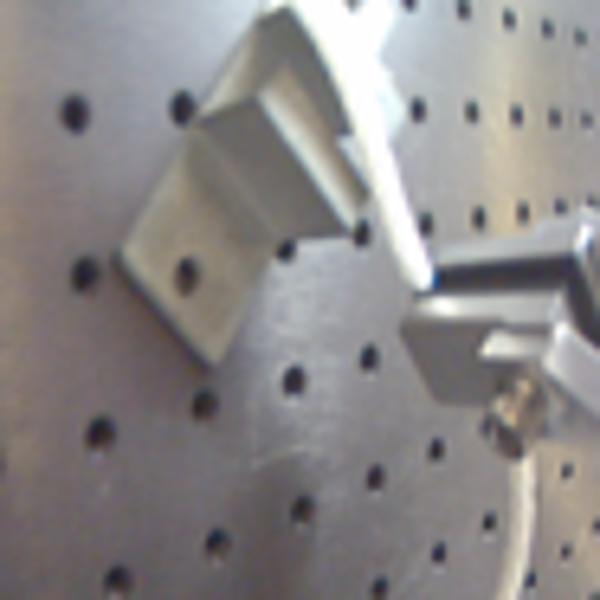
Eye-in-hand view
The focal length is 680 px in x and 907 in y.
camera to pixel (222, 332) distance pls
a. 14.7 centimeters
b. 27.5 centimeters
a

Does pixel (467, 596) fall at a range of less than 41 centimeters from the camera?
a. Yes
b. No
a

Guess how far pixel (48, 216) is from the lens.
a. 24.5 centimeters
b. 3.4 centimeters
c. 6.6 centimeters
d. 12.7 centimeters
d

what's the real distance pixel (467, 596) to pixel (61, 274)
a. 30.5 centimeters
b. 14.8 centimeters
b

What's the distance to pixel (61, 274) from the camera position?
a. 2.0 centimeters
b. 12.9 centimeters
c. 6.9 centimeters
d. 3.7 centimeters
b

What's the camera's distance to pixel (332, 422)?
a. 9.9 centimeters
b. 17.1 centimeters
b

